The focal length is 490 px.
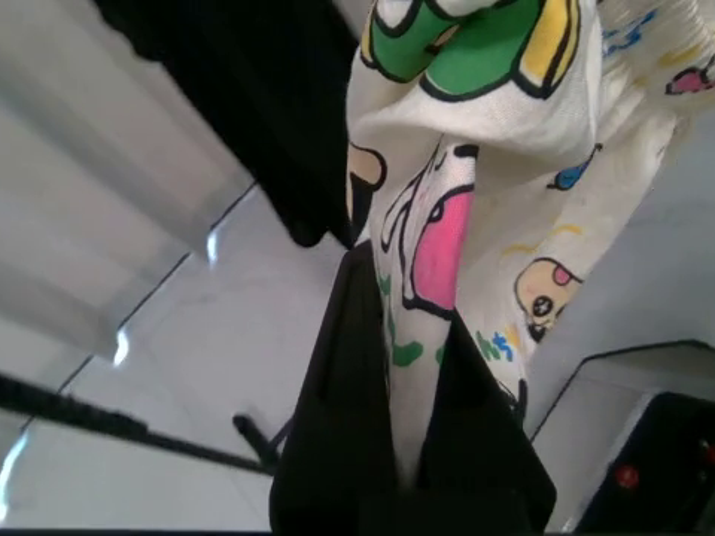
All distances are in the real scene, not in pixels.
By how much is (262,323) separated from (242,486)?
16.41 inches

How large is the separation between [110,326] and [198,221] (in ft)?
1.398

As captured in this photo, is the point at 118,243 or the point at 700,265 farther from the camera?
the point at 118,243

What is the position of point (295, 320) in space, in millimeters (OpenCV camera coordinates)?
(-165, 142, 1298)

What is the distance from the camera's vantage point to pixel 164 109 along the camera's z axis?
1.228 metres

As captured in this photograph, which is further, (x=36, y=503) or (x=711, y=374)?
(x=36, y=503)

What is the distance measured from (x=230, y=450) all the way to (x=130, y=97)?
2.942ft

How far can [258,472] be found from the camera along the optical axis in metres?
0.970

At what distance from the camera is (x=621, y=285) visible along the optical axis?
1.030m

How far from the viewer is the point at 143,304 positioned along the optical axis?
151.0 cm

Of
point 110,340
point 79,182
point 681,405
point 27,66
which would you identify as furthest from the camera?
point 110,340

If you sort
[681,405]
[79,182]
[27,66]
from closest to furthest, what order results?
1. [681,405]
2. [27,66]
3. [79,182]

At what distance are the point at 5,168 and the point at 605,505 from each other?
1302 millimetres

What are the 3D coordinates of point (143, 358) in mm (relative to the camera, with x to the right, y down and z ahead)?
(-639, 270, 1425)

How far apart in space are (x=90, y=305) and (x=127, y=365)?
0.209 metres

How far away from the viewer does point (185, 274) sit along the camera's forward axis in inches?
60.16

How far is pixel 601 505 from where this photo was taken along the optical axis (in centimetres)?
65.5

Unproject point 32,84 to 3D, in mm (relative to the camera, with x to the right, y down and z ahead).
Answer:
(-693, -393, 998)

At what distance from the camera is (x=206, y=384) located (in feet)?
4.269

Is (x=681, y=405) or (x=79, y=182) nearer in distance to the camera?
(x=681, y=405)

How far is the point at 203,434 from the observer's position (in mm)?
1228

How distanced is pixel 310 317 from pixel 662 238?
0.834m

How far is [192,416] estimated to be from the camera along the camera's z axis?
1269 mm
